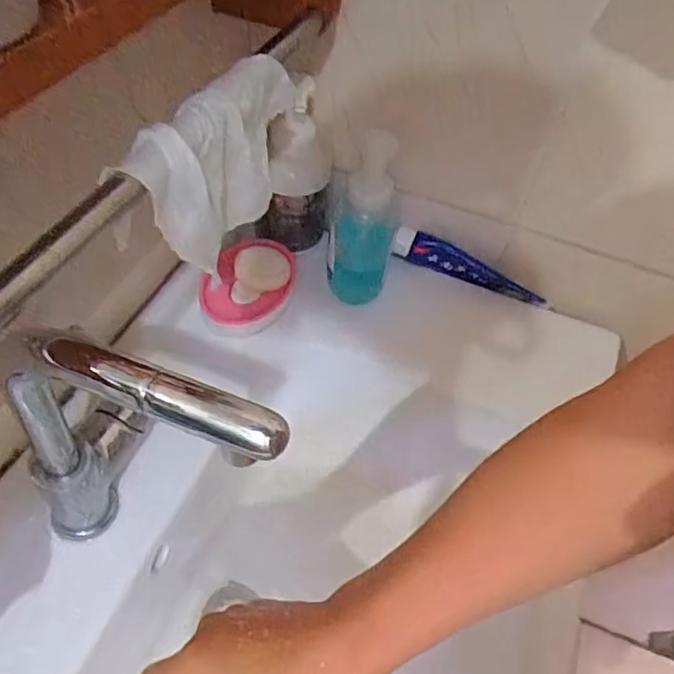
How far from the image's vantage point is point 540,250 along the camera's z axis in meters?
0.614

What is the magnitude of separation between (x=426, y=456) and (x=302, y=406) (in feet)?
0.462

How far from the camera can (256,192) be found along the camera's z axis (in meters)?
0.424

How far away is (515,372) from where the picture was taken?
0.607 m

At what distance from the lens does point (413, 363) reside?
0.607m

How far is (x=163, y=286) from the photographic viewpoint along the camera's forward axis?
551 millimetres

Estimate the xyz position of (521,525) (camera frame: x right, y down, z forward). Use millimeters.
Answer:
(93, 95, 294)

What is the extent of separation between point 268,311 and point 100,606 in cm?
30.3

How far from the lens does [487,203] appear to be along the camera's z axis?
0.598m

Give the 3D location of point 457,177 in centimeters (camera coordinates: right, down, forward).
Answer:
(12.1, -16.0, 58.5)

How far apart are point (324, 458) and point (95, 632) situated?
10.10 inches

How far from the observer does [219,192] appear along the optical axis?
1.232ft

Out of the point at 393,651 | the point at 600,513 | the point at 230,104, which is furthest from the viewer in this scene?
the point at 230,104

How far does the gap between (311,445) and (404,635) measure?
311mm

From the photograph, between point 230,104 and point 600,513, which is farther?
point 230,104

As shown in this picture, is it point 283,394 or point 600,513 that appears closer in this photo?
point 600,513

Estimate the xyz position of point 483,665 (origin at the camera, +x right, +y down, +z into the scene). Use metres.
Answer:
(0.103, 0.230, 0.408)

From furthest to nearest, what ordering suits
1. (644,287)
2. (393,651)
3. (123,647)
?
(644,287)
(123,647)
(393,651)

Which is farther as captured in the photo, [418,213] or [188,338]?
[418,213]

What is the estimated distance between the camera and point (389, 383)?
1.975ft

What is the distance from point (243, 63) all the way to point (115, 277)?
22.8 cm

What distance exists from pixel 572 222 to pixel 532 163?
7.9 cm

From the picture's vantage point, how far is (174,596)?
21.90 inches
